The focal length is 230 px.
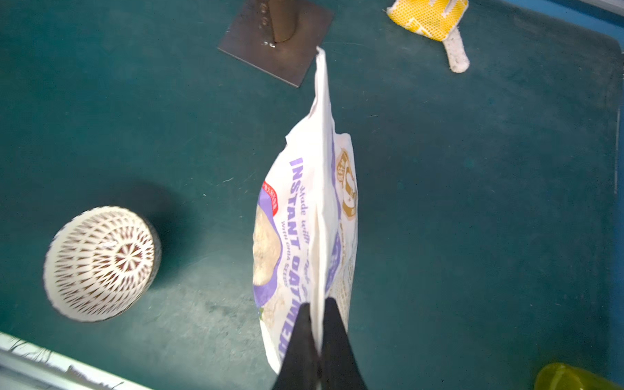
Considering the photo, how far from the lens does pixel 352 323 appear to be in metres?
0.321

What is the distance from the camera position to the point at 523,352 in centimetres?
33.6

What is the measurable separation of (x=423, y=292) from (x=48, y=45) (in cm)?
65.8

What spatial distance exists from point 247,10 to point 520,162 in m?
0.504

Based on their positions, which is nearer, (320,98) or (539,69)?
(320,98)

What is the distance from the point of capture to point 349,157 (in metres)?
0.134

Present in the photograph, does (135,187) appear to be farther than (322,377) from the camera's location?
Yes

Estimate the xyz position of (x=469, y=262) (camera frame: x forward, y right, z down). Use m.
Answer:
(0.348, 0.232, 0.091)

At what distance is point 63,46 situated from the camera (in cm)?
34.4

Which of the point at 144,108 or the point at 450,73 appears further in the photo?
the point at 450,73

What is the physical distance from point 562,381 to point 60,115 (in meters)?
0.771

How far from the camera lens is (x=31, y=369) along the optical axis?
0.278 meters

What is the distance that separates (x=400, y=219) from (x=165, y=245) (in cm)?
33.4

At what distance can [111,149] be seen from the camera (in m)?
0.327

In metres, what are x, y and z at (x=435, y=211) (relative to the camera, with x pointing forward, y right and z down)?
(0.355, 0.186, 0.023)

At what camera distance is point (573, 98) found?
40.9 centimetres

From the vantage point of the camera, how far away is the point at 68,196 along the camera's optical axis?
312 millimetres
